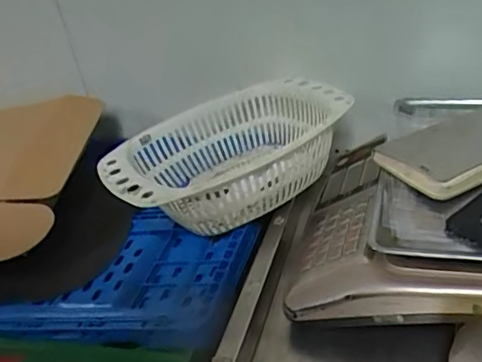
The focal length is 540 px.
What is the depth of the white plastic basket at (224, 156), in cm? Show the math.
Opposite edges: (126, 202), (353, 98)
True size: about 31.7 cm
Size in the image = sqrt((353 - 126)^2 + (202 - 98)^2) = 250 px
Depth = focal length * true size / size in the image = 540 * 31.7 / 250 = 68.5 cm
